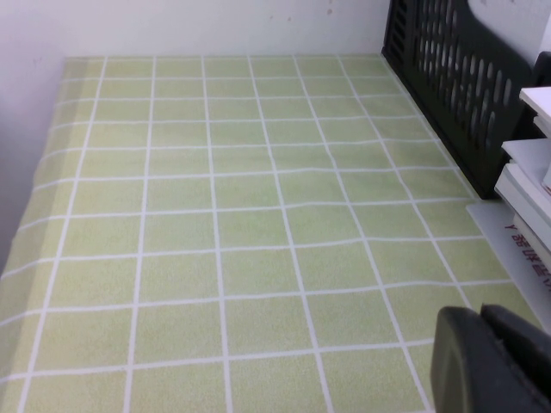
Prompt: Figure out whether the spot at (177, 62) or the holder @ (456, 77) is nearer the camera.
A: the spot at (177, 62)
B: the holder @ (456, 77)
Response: B: the holder @ (456, 77)

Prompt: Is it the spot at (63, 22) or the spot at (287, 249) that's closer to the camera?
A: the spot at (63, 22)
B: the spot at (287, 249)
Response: B: the spot at (287, 249)

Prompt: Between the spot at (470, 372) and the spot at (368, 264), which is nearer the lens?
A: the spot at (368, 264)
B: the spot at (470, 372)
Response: B: the spot at (470, 372)

